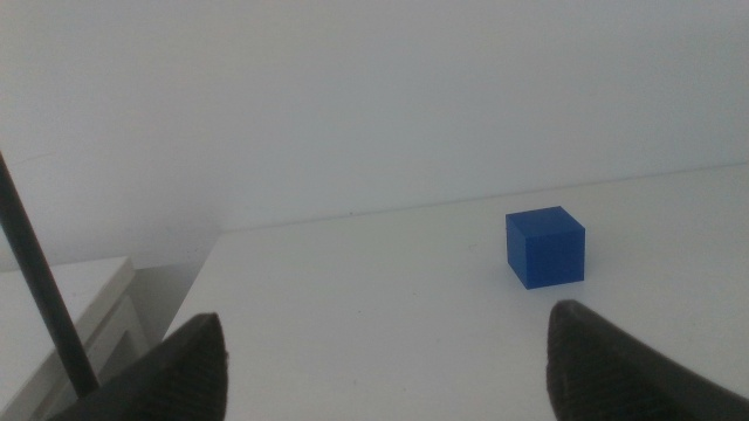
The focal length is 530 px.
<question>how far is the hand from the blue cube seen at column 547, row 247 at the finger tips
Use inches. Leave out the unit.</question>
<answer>13.1</answer>
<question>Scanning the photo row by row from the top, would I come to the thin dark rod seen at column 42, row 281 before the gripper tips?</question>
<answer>yes</answer>
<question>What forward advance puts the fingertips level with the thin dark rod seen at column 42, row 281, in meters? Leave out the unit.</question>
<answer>0.239</answer>
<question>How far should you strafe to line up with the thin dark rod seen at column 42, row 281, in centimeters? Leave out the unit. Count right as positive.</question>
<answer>-24.2</answer>
